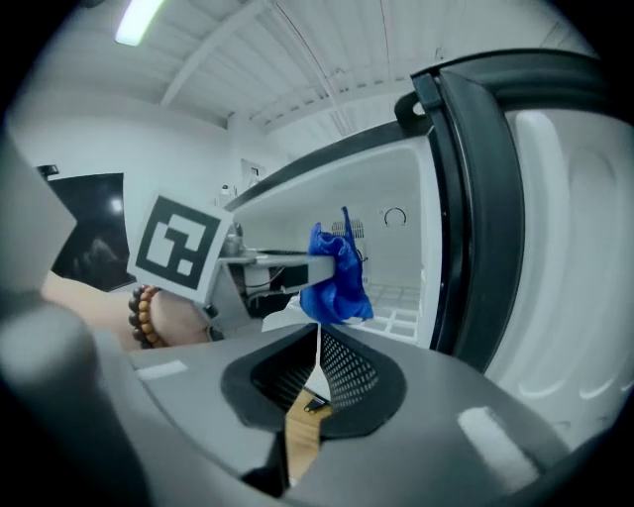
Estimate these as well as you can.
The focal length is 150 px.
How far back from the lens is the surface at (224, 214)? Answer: It's roughly 9.0 centimeters from the lens.
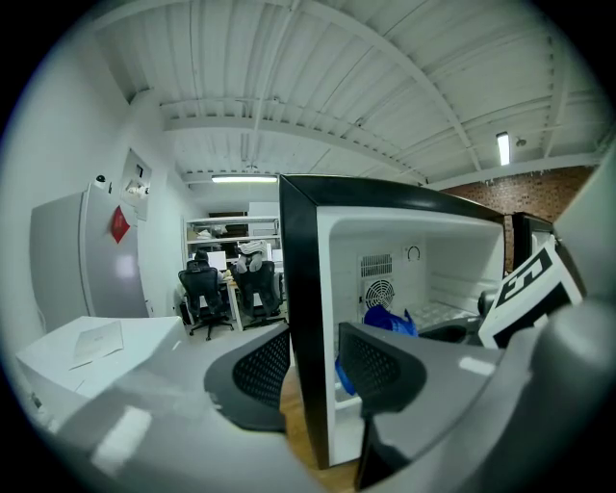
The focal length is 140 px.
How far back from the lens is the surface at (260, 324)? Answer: It's roughly 194.7 centimeters from the lens.
